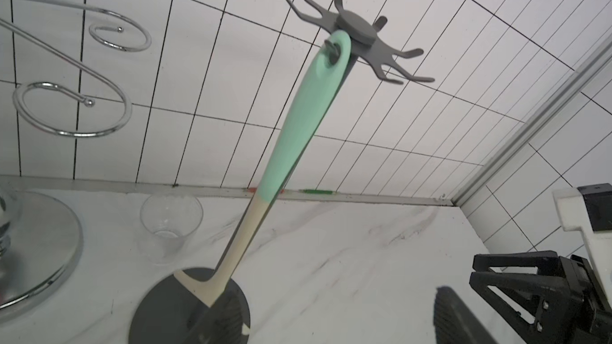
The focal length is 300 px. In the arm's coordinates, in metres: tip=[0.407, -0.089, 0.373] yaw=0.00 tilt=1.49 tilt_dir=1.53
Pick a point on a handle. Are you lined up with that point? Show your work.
Handle: at (323, 78)
Going straight down, the gripper lands: below the image
Gap right in the image ≈ -0.018 m
Gap up in the image ≈ 0.099 m
Image right, in the arm's axes = (cos(yaw), sin(yaw)) = (cos(0.00), sin(0.00)) = (1.000, 0.000)
Image up, in the arm's axes = (-sin(yaw), cos(yaw)) = (0.000, 1.000)
Move = gap right * image right + gap up * image up = -0.018 * (1.000, 0.000) + 0.099 * (0.000, 1.000) = (-0.018, 0.099) m
Goal = tip + move = (0.407, -0.089) + (-0.018, 0.099) = (0.389, 0.010) m
Length of the move = sqrt((-0.018)^2 + 0.099^2) = 0.101 m
Lined up (within 0.02 m)? 0.101 >= 0.02, so no
